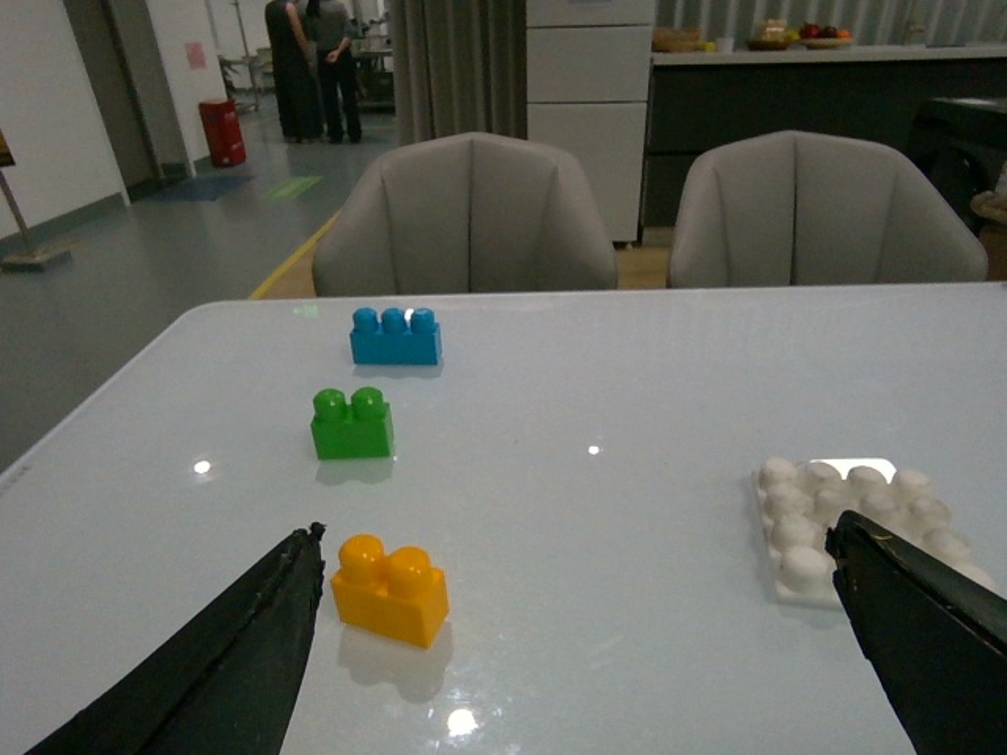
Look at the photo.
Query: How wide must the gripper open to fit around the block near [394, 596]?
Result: 7 cm.
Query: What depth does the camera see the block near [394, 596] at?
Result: 37 cm.
